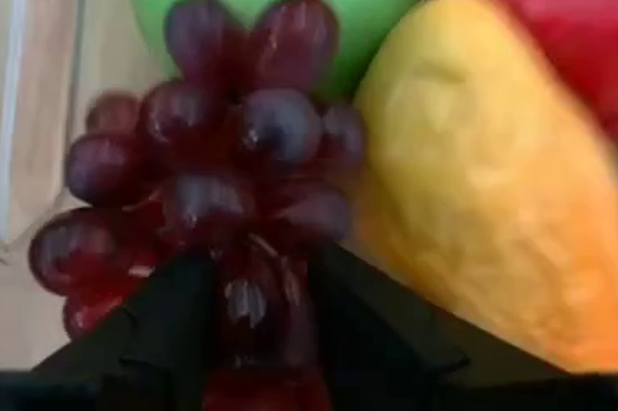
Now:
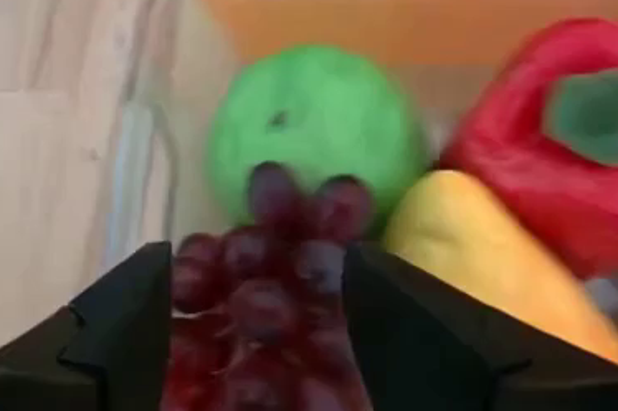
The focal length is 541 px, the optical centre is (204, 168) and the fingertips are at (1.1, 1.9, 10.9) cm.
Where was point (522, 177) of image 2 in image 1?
out of view
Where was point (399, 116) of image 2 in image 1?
out of view
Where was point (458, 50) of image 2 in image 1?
out of view
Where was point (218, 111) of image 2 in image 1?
out of view
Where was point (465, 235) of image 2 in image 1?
[475, 74]
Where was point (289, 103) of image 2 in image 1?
out of view
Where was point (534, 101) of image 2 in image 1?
out of view
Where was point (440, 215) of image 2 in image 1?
[444, 47]
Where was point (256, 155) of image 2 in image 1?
out of view
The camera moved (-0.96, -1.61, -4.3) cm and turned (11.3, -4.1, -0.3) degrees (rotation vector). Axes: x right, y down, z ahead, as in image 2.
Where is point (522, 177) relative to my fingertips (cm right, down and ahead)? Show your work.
Match in image 1: out of view, so can't triangulate
Estimated depth ≈ 15.4 cm
Right of the camera ≈ 9.2 cm
Down from the camera ≈ 0.2 cm
From the fingertips = (right, down, depth) - fingertips = (9.2, 0.2, 15.4) - (1.1, 1.9, 10.9) = (8.1, -1.7, 4.5) cm
Would the fingertips close on that exact spot? no
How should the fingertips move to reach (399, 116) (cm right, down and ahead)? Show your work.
Match in image 1: out of view, so can't triangulate
Estimated depth ≈ 17.1 cm
Right of the camera = (x - centre x) × depth / focal length = (399 - 204) × 17.1 / 541 = 6.2 cm
Down from the camera = (y - centre y) × depth / focal length = (116 - 168) × 17.1 / 541 = -1.6 cm
From the fingertips = (right, down, depth) - fingertips = (6.2, -1.6, 17.1) - (1.1, 1.9, 10.9) = (5.1, -3.5, 6.2) cm
Would the fingertips close on that exact spot? no
